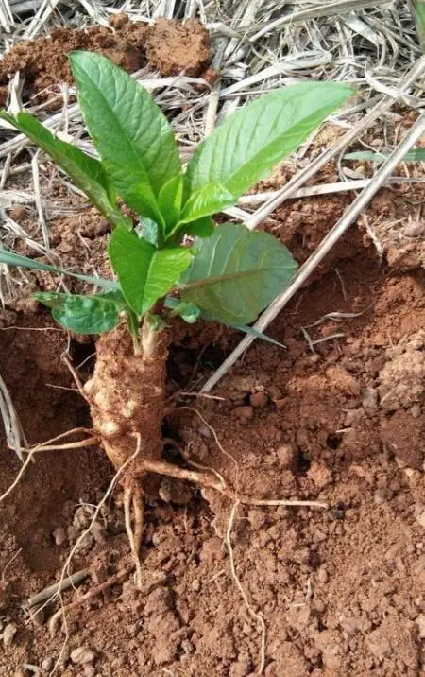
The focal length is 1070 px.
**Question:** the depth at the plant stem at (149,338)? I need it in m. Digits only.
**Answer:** 0.575

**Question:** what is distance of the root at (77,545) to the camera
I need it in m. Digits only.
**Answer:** 0.621

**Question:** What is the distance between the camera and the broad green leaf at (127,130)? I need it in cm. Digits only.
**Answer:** 54.9

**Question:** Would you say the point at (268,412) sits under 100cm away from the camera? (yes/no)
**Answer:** yes

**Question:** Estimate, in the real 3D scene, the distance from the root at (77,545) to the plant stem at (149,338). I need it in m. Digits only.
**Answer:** 0.135

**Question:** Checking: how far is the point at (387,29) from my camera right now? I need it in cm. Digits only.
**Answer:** 71.6

